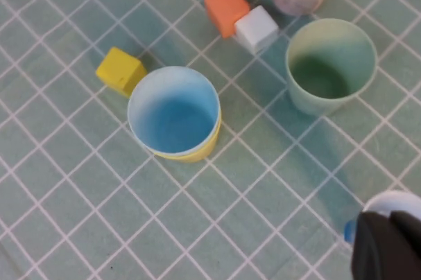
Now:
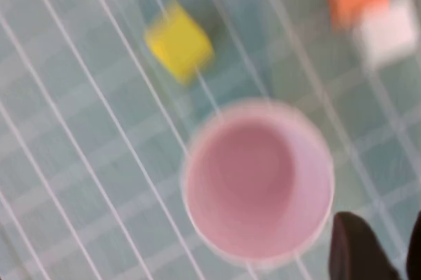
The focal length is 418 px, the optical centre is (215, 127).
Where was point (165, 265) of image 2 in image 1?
[141, 248]
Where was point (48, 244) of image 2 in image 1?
[40, 259]
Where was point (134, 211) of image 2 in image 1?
[107, 210]
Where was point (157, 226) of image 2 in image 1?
[128, 216]
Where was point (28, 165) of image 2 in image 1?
[15, 197]
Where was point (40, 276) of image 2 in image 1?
out of view
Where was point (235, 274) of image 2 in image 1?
[201, 238]
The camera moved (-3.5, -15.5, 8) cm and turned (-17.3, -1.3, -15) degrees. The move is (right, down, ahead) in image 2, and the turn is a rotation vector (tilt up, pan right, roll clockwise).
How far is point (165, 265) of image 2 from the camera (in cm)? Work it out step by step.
Same point in image 1: (141, 248)
Lens distortion: small
Without the rotation = (141, 248) rotated by (17.3, 1.3, 15) degrees = (141, 99)
Disparity in y = 99 − 265 = -166 px
Pixels from centre = 99 − 127 = -28 px
Depth = (focal length × move down − pixels from centre × move ahead) ÷ disparity = (418 × (-15.5) − (-28) × 8) ÷ (-166) = (-6479 − (-224)) ÷ (-166) = -6255 ÷ (-166) = 37.7 cm
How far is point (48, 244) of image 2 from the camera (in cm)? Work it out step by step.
Same point in image 1: (40, 259)
Lens distortion: small
Without the rotation = (40, 259) rotated by (17.3, 1.3, 15) degrees = (45, 84)
Disparity in y = 84 − 244 = -160 px
Pixels from centre = 84 − 127 = -43 px
Depth = (focal length × move down − pixels from centre × move ahead) ÷ disparity = (418 × (-15.5) − (-43) × 8) ÷ (-160) = (-6479 − (-344)) ÷ (-160) = -6135 ÷ (-160) = 38.3 cm
